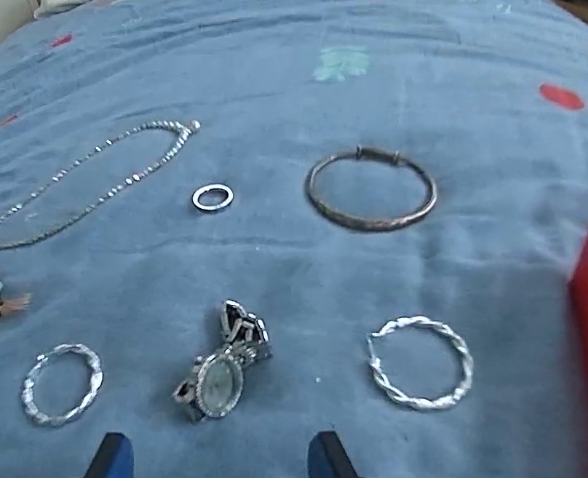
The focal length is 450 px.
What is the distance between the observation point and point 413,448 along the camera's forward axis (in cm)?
13.1

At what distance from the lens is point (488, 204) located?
0.226 meters

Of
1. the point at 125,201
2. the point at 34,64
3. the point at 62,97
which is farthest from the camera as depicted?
the point at 34,64

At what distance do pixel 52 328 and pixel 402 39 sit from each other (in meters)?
0.427

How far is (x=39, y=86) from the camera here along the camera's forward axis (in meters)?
0.471

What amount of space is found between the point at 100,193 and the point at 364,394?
201 mm

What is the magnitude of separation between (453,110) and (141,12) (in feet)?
2.043

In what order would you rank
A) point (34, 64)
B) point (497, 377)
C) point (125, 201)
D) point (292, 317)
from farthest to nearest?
point (34, 64) > point (125, 201) > point (292, 317) > point (497, 377)

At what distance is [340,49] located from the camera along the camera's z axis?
41.6cm

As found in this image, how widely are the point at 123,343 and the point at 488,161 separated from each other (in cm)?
22.9

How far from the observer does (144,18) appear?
642mm

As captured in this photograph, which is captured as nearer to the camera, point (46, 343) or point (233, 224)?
point (46, 343)

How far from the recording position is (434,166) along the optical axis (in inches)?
9.99

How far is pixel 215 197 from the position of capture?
243mm

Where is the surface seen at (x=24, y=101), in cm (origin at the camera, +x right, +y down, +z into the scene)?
(-30.4, -17.8, 44.2)

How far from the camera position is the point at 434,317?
0.562ft

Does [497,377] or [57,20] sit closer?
[497,377]

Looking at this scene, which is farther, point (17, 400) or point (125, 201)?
point (125, 201)

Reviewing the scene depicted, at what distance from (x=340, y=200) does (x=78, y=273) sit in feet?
0.462

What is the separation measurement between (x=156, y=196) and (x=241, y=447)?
15.9cm

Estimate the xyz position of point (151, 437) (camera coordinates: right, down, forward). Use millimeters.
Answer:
(-50, 70, 142)

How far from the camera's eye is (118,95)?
38.3 centimetres

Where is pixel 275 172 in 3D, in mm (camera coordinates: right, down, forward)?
(-10, -38, 257)
